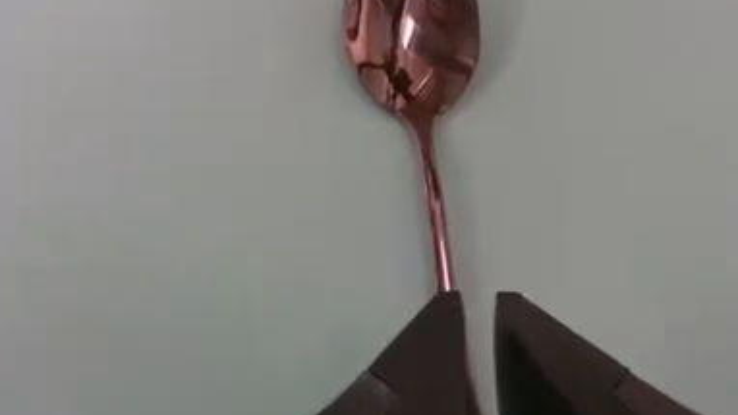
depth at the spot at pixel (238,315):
16 centimetres
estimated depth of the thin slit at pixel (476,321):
9 centimetres
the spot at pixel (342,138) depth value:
17 centimetres
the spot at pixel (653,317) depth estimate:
16 centimetres
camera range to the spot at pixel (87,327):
15 centimetres
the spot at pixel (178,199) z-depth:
16 centimetres
